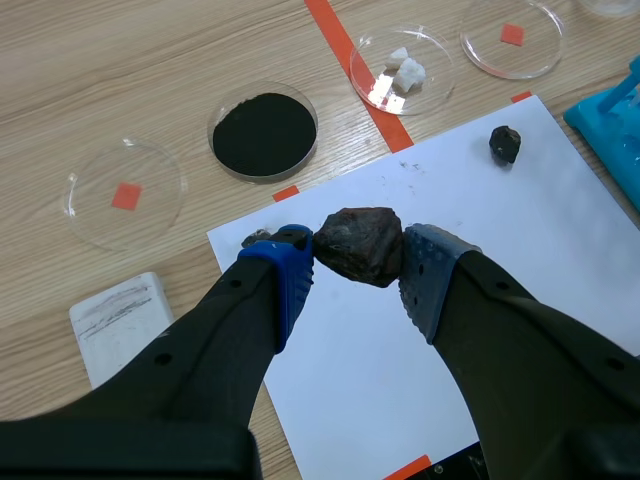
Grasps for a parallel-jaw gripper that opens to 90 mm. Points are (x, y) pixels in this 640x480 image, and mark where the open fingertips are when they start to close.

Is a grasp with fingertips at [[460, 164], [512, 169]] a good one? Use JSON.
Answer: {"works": false, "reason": "slips"}

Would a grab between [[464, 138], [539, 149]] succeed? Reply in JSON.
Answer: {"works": true}

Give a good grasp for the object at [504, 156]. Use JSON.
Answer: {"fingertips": [[476, 145], [527, 151]]}

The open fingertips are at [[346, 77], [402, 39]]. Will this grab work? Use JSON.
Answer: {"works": false, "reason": "misses"}

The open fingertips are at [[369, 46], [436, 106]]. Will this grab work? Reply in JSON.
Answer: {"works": true}

